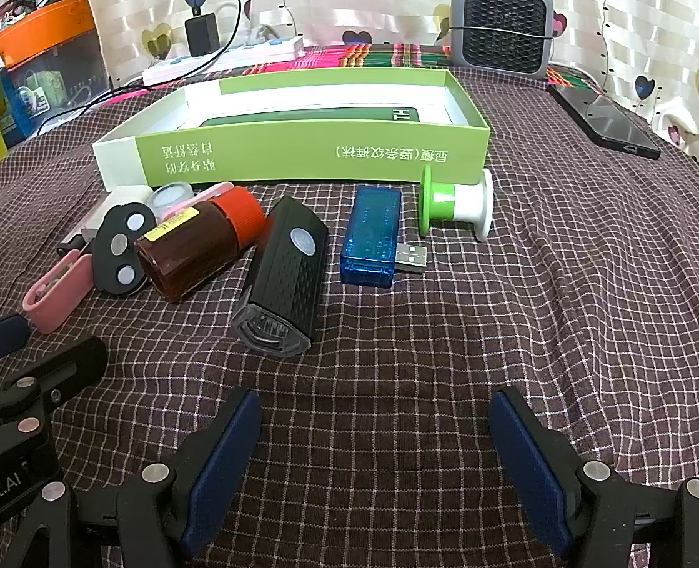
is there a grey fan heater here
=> yep
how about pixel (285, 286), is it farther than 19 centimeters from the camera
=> nope
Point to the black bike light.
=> (284, 276)
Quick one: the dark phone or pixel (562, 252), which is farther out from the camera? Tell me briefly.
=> The dark phone, I'd say.
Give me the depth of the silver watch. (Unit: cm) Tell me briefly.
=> I can't see the silver watch here.
